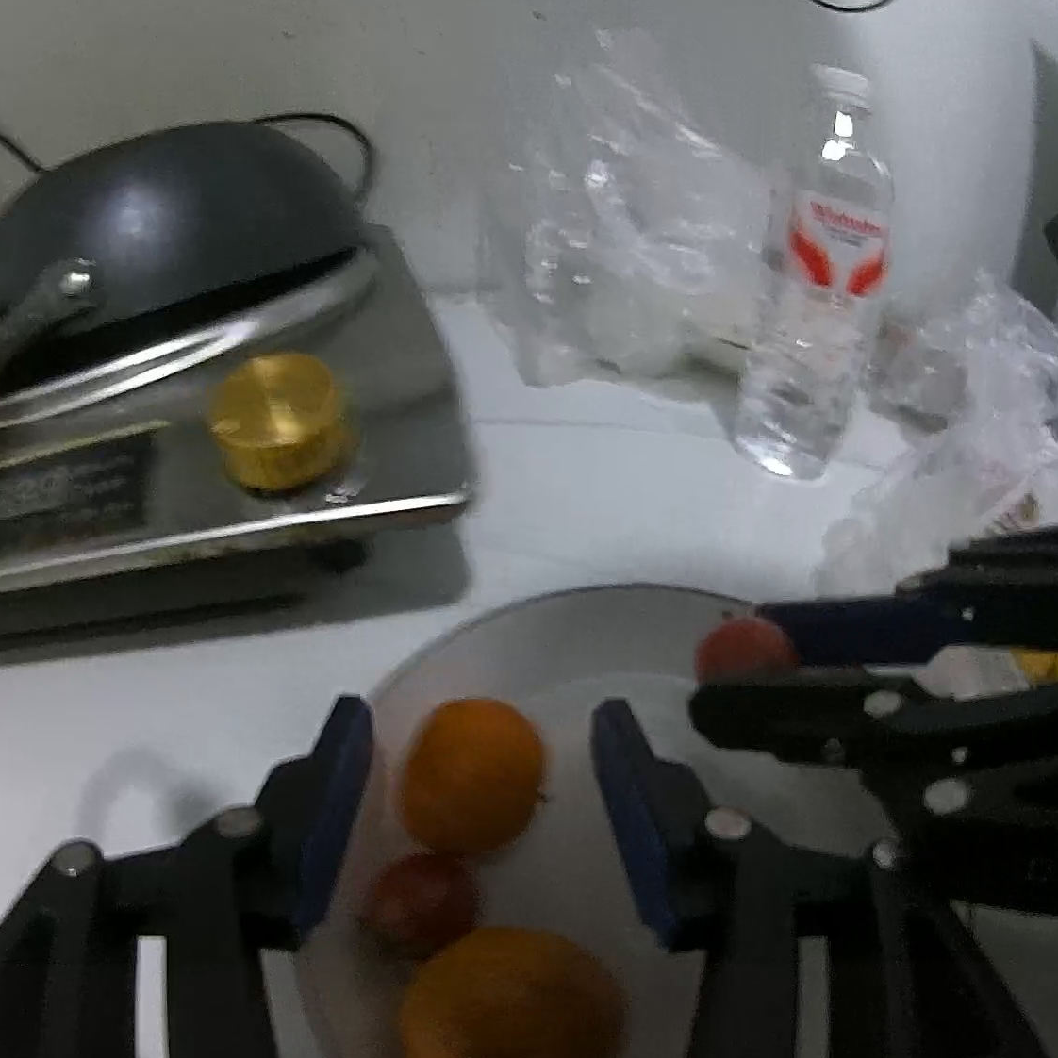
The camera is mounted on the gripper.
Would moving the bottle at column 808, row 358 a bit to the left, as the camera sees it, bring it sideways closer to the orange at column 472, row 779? yes
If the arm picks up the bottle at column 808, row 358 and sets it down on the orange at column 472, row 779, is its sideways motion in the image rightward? no
